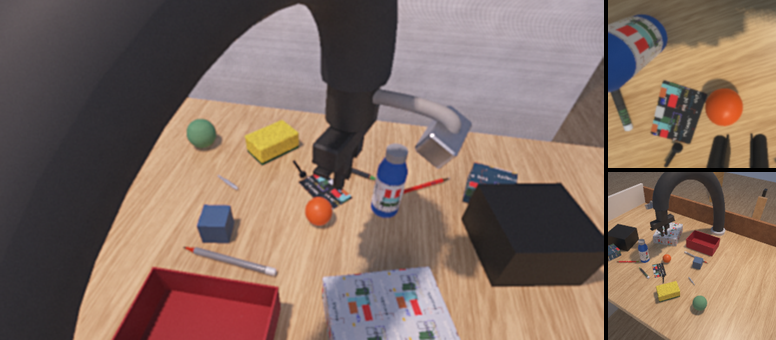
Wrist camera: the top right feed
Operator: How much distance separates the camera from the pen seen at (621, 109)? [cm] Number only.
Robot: 28.8
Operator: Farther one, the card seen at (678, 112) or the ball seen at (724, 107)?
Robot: card
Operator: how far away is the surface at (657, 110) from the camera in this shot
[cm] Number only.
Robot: 28.8
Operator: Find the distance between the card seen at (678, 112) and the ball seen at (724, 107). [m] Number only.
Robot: 0.081
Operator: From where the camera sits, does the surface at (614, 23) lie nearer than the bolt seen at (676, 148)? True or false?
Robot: true
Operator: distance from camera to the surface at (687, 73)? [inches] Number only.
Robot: 10.1
